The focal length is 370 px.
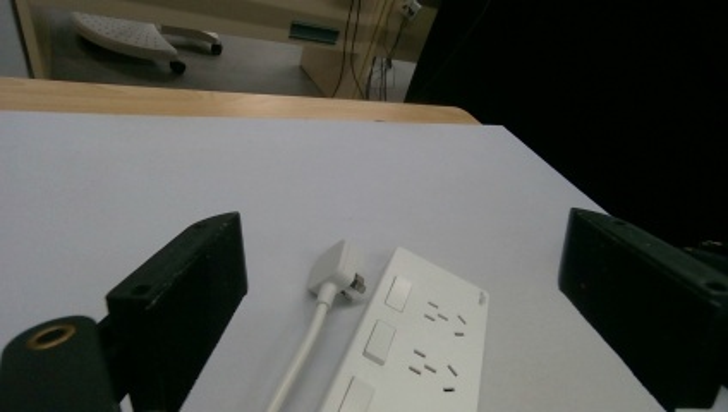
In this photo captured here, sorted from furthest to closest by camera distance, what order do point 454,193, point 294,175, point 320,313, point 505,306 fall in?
point 454,193, point 294,175, point 505,306, point 320,313

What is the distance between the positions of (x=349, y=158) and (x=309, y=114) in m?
0.12

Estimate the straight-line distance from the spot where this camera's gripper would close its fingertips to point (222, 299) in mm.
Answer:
53

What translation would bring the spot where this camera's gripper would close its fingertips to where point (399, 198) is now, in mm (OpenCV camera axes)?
(28, -16, 289)

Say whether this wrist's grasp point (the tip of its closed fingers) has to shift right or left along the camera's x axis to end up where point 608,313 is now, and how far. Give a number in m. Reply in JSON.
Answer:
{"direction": "right", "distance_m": 0.044}

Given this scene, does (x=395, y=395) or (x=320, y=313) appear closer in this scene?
(x=395, y=395)

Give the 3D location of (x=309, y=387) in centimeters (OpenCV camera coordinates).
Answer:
(-3.3, 10.9, 22.5)

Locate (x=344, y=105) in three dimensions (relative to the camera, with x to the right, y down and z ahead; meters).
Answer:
(-0.031, -0.153, 0.565)

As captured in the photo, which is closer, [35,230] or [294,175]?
[35,230]

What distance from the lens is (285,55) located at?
209.3 cm

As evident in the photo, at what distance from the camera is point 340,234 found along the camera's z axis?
0.33 metres

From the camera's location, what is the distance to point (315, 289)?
266mm

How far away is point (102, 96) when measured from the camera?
0.39 metres

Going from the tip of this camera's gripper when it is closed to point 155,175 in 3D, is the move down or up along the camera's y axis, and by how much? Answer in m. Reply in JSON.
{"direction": "up", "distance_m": 0.033}

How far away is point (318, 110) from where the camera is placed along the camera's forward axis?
1.719ft

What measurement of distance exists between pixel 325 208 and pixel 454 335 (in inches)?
6.37

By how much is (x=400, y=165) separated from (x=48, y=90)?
0.38m

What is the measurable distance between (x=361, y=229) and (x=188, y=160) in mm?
171

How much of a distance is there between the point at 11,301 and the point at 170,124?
21.4 cm

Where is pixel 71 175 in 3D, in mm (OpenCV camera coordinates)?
(-225, -23, 284)

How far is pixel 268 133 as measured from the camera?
0.41 metres

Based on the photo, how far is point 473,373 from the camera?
240 millimetres

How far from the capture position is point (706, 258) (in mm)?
368

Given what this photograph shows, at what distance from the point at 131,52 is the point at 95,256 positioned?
1.57 metres

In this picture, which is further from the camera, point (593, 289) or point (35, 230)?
point (35, 230)

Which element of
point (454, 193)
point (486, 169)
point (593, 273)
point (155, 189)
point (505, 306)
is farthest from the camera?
point (486, 169)

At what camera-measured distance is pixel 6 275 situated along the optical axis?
0.22 meters
